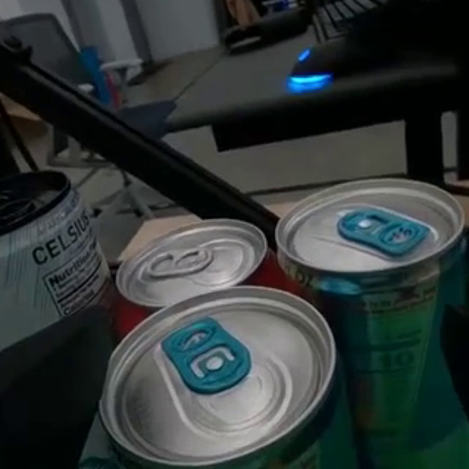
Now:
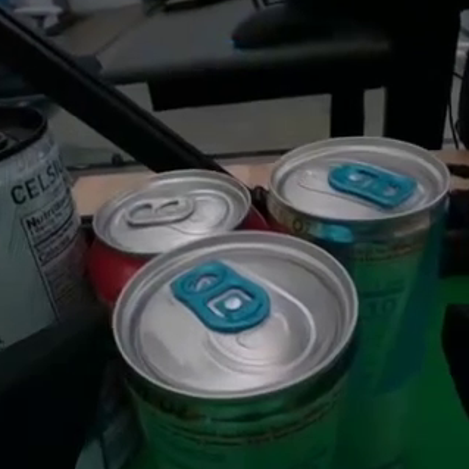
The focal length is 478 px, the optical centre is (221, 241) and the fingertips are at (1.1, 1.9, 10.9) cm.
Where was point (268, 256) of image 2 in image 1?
[261, 311]
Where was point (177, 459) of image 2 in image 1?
out of view
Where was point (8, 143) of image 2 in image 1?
[34, 206]
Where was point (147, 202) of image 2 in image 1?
[170, 253]
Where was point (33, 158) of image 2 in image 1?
[54, 220]
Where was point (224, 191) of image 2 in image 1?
[245, 239]
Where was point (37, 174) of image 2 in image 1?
[58, 234]
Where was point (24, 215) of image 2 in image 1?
[46, 274]
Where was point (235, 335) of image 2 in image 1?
[213, 396]
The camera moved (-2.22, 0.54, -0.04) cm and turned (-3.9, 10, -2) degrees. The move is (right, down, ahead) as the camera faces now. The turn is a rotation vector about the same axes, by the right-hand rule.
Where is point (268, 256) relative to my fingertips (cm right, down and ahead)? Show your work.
Same point in image 1: (261, 311)
Lens distortion: small
With the camera's turn undone = (261, 311) rotated by (3.9, -10, 2) degrees = (175, 278)
Shift in x = 175 - 268 = -93 px
Pixels from centre = 175 - 221 = -46 px
Depth = (focal length * move right - pixels from centre * move ahead) / shift = (478 * (-2.22) - (-46) * (-0.04)) / (-93) = (-1061.16 - 1.84) / (-93) = -1063 / (-93) = 11.4 cm
Right of the camera = (x - centre x) * depth / focal length = (268 - 221) * 11.4 / 478 = 1.1 cm
Down from the camera = (y - centre y) * depth / focal length = (256 - 241) * 11.4 / 478 = 0.4 cm
From the fingertips = (right, down, depth) - fingertips = (1.1, 0.4, 11.4) - (1.1, 1.9, 10.9) = (0.0, -1.5, 0.5) cm
Between the fingers? maybe
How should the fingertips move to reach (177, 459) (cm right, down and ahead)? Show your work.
Same point in image 1: out of view, so can't triangulate
Depth ~ 9.7 cm
Right of the camera = (x - centre x) * depth / focal length = (177 - 221) * 9.7 / 478 = -0.9 cm
Down from the camera = (y - centre y) * depth / focal length = (459 - 241) * 9.7 / 478 = 4.4 cm
From the fingertips = (right, down, depth) - fingertips = (-0.9, 4.4, 9.7) - (1.1, 1.9, 10.9) = (-2.0, 2.5, -1.2) cm
Between the fingers? no
